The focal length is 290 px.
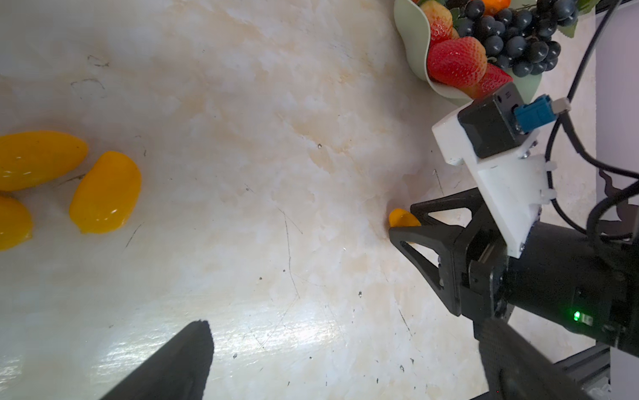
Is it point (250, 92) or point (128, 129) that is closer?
point (128, 129)

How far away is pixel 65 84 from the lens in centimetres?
15.8

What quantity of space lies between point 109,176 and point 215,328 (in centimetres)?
10.7

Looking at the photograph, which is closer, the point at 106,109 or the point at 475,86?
the point at 106,109

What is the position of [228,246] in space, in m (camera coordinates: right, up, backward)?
(-0.060, -0.028, -0.201)

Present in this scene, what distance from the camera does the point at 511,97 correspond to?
149mm

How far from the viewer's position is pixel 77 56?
0.16 meters

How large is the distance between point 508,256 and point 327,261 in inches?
5.14

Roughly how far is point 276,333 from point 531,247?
182mm

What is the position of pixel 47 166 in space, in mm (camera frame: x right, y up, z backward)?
(-124, 15, -142)

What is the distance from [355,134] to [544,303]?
17.5 cm

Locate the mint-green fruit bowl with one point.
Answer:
[410, 22]

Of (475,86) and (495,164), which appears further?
(475,86)

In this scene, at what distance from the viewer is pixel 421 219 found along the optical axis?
26.6 centimetres

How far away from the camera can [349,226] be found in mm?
249

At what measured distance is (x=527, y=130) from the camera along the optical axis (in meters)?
0.15

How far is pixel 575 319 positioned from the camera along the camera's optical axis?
0.518ft

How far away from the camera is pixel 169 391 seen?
0.280 feet
